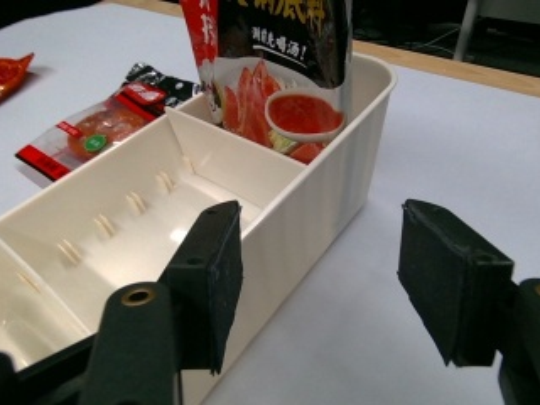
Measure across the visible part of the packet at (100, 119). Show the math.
Physical size ≈ 15.0 cm
Edges: (31, 164), (171, 75)
Size in pixels = √((171 - 31)² + (164 - 75)²) = 166 px
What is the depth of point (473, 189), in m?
0.255
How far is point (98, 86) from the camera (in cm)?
39.6
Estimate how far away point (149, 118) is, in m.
0.318
